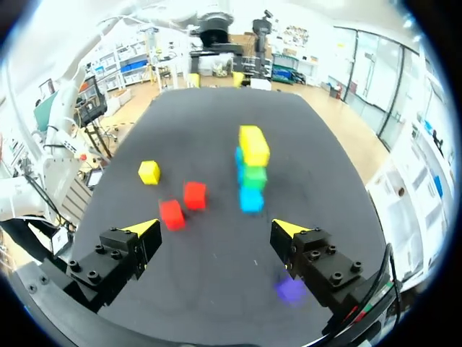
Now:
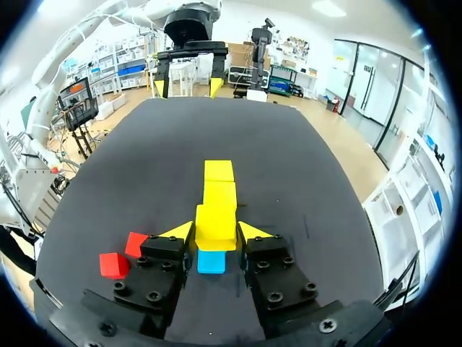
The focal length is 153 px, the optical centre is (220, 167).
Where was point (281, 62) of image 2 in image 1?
[282, 51]
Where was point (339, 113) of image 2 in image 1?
[342, 99]
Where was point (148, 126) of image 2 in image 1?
[173, 113]
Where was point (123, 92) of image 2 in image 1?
[127, 87]
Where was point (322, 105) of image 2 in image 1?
[325, 92]
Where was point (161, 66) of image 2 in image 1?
[190, 63]
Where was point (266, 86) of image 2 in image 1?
[269, 75]
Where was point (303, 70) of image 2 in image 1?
[304, 58]
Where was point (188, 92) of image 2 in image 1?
[193, 83]
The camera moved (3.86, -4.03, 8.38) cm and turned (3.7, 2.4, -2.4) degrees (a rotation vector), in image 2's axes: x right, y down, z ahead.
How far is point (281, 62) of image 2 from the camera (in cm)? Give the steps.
Same point in image 1: (282, 51)
Lens distortion: too large to triangulate
Depth by eye ≈ 331.2 cm
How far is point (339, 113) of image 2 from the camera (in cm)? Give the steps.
Same point in image 1: (342, 99)
Lens distortion: too large to triangulate
Depth by eye ≈ 322.6 cm
